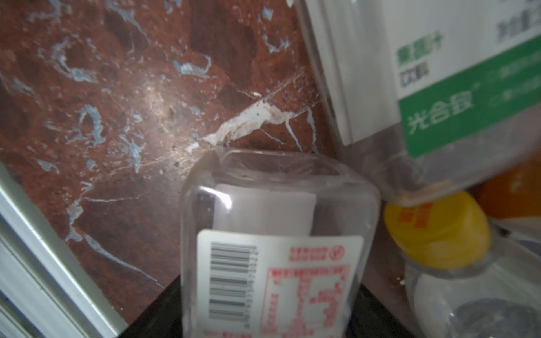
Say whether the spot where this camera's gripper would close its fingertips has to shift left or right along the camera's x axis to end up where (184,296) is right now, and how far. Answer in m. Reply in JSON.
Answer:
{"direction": "left", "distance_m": 0.024}

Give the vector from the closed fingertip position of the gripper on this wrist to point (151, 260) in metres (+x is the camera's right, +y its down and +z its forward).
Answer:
(-0.062, -0.003, 0.014)

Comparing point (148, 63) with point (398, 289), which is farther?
point (398, 289)

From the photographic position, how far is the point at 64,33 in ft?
0.253

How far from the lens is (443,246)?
69 mm

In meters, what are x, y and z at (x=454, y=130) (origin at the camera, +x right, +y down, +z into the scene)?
(0.056, -0.011, 0.056)

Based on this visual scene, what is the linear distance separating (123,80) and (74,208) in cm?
6.6

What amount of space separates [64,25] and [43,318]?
0.150 meters

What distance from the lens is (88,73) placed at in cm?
8.1

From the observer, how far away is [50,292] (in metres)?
0.108

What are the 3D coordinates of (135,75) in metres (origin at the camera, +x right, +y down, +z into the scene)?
(-0.055, -0.039, 0.083)

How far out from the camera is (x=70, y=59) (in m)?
0.080

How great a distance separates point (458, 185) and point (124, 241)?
0.148 meters

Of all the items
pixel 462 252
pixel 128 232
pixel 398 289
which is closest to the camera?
pixel 462 252

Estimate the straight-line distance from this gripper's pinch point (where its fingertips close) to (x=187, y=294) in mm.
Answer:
43

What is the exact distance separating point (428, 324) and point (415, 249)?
0.152 feet

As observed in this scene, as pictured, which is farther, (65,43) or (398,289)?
(398,289)

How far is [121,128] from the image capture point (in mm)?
88

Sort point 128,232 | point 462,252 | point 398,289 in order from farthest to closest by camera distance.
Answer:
point 398,289, point 128,232, point 462,252

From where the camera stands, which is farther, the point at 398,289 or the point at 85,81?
the point at 398,289

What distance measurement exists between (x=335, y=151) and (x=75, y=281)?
0.159m

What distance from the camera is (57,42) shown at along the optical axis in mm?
78

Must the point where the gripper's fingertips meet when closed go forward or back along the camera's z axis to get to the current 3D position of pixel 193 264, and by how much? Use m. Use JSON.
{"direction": "back", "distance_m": 0.038}

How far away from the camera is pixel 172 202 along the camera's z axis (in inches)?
3.93

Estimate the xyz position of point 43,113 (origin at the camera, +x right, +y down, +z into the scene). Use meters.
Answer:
(-0.097, -0.024, 0.084)

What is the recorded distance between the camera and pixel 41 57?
0.079 m
